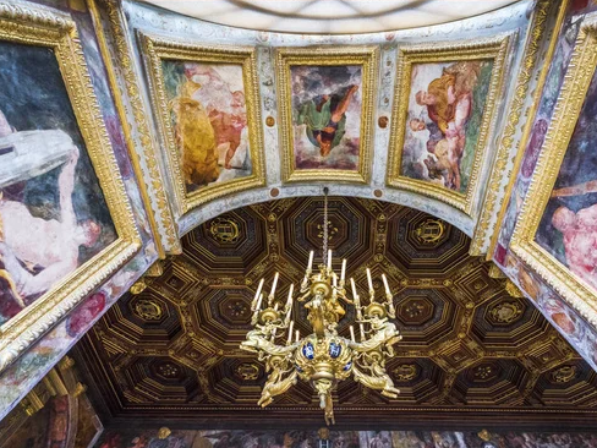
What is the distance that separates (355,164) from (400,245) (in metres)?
2.44

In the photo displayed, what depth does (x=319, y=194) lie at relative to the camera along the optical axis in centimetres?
691

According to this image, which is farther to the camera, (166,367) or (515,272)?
(166,367)

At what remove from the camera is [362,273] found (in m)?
8.49

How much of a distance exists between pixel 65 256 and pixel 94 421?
23.5 ft

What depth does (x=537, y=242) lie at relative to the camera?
4.50 m

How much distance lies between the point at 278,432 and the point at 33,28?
909cm

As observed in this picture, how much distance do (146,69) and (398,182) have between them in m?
4.07

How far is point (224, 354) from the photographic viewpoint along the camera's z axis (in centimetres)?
941

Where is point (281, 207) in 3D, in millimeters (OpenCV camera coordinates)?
(-323, -336, 7866)

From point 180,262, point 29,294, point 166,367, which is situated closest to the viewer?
point 29,294

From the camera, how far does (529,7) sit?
170 inches

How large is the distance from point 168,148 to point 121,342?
5764mm

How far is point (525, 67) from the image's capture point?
4.38 m

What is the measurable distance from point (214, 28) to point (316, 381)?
15.7ft

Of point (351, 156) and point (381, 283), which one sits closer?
point (351, 156)

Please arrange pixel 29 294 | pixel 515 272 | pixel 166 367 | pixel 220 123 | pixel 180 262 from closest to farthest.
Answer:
pixel 29 294
pixel 515 272
pixel 220 123
pixel 180 262
pixel 166 367

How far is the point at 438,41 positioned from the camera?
5.08 metres

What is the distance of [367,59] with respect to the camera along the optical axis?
556 centimetres

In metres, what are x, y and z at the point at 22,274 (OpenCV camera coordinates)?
(-2.56, 0.48, 3.73)

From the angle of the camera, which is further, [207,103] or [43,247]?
[207,103]

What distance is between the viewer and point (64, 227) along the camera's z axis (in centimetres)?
426

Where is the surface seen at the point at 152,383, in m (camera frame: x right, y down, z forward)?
(-3.70, 4.07, 9.88)
